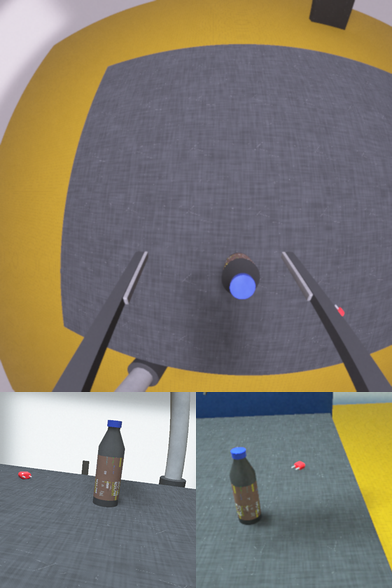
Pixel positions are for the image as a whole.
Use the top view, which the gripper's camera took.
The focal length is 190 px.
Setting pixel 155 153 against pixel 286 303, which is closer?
pixel 286 303

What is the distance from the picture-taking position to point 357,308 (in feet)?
0.94

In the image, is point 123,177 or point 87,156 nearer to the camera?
point 123,177

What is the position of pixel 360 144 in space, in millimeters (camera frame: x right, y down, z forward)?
(443, -140, 369)

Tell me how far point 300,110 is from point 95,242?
64.3 centimetres

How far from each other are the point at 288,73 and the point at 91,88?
240.3 cm

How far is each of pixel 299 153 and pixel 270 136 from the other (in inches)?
3.20

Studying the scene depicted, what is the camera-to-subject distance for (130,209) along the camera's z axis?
0.45 m

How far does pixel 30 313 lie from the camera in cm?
144.5

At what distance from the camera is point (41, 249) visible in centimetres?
156.9

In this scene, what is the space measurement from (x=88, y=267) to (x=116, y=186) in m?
0.24

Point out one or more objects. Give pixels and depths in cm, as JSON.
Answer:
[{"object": "bottle", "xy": [242, 281], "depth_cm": 20.4}]

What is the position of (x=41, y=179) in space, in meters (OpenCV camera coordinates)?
(-1.844, -0.197, 1.771)

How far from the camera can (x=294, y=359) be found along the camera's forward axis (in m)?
0.29

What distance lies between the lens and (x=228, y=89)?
0.47 meters

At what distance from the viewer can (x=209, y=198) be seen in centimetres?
41.6

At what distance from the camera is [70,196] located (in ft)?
1.63

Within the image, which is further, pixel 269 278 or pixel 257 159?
pixel 257 159
